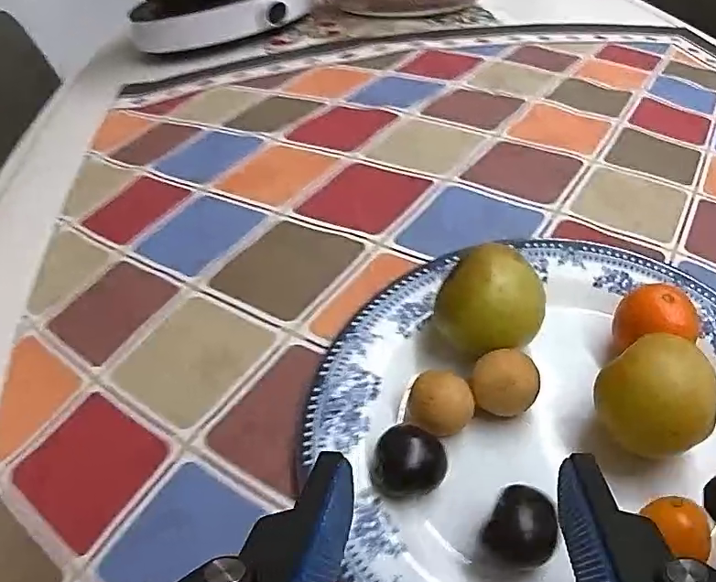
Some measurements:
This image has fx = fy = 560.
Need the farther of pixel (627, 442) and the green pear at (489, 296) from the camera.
The green pear at (489, 296).
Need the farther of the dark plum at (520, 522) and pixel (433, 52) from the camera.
Pixel (433, 52).
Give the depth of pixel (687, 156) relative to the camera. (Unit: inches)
14.6 inches.
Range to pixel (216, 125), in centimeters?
47.3 centimeters.
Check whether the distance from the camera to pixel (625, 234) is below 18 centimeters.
No.
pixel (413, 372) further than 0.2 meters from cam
Yes.
